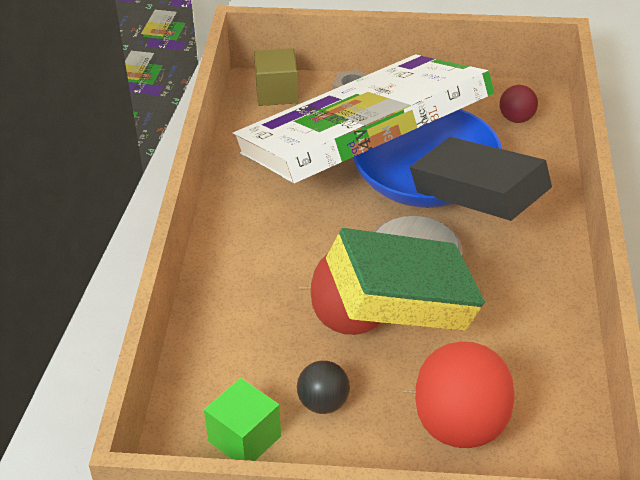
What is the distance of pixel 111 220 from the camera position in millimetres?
1996

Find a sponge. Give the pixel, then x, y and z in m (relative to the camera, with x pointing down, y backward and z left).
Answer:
(403, 280), at (0.031, -0.864, -0.065)

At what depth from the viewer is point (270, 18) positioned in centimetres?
120.6

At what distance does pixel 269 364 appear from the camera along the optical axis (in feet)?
3.086

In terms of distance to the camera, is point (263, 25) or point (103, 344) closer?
point (103, 344)

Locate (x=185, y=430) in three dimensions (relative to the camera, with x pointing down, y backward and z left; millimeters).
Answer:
(153, -892, 108)

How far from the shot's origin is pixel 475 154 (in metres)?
1.012

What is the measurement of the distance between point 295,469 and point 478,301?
0.209 meters

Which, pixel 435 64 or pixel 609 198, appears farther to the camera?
pixel 435 64

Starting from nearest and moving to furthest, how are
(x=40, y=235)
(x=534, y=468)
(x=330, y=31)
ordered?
(x=534, y=468) < (x=330, y=31) < (x=40, y=235)

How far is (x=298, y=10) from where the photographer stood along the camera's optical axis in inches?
47.46

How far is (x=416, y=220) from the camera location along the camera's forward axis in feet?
3.333

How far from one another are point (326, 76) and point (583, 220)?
1.123 ft

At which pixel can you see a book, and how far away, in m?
(361, 115), 1.049 m

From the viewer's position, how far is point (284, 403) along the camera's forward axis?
911 millimetres

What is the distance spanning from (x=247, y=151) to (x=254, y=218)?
8.1 cm

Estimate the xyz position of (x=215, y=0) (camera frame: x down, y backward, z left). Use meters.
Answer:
(-0.542, -2.521, 0.236)

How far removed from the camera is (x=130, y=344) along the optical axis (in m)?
0.864

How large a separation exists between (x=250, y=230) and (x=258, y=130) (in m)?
0.111
